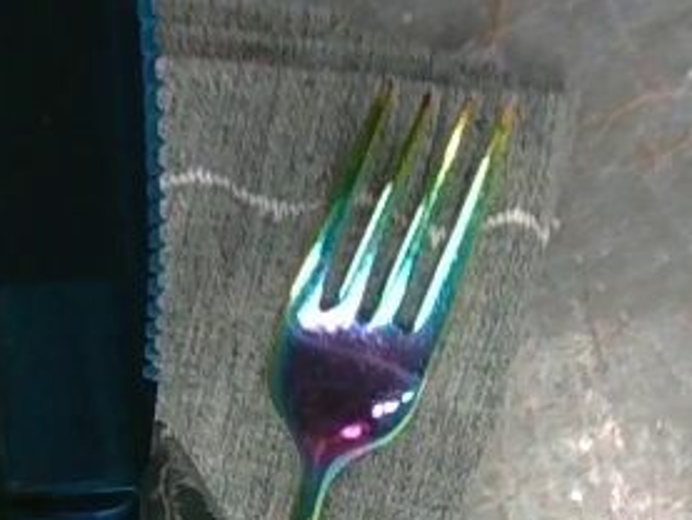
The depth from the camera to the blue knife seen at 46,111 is 106 mm.
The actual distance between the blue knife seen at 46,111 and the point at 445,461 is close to 98 mm.
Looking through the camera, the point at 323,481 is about 177 mm away.
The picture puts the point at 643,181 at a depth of 187 mm.
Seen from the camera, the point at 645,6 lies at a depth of 183 mm.
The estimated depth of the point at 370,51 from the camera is 175 mm.
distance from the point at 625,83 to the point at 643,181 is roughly 15 mm
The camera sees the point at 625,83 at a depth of 185 mm.
